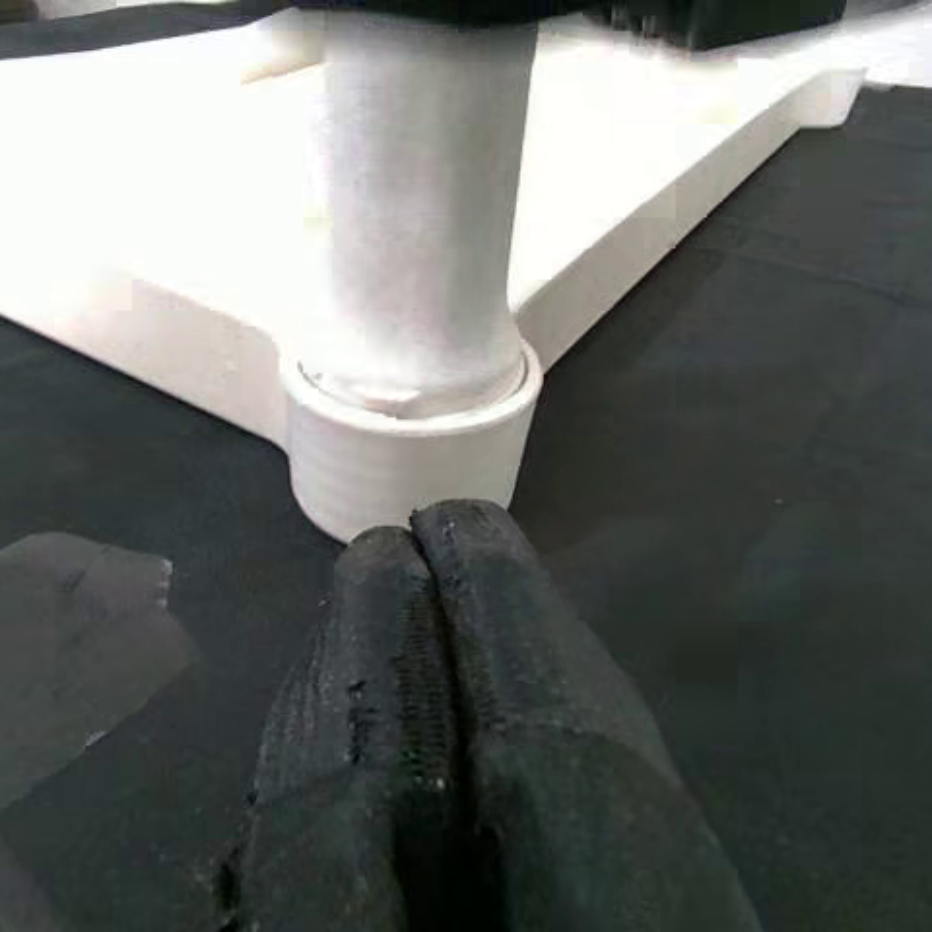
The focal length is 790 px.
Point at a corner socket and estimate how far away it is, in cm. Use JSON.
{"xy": [408, 439], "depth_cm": 13.4}
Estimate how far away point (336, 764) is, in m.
0.058
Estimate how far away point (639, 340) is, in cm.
23.5
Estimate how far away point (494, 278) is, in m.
0.130
